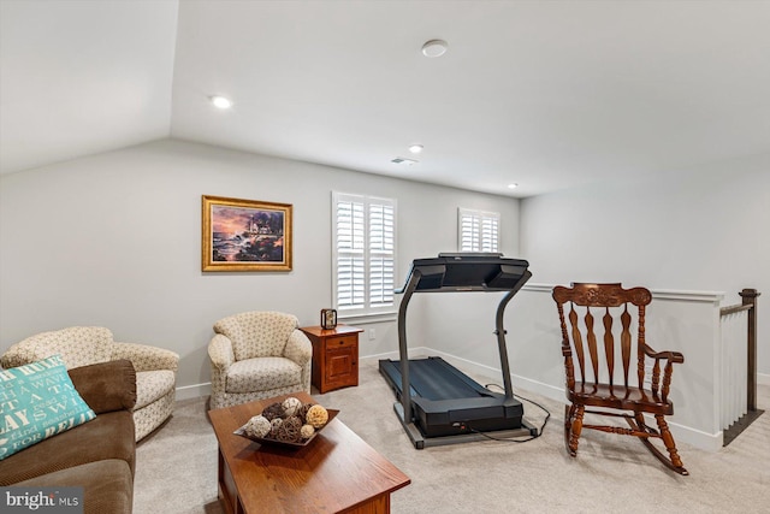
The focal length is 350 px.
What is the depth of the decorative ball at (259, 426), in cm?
165.0
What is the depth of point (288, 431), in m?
1.635
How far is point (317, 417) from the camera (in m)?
1.723
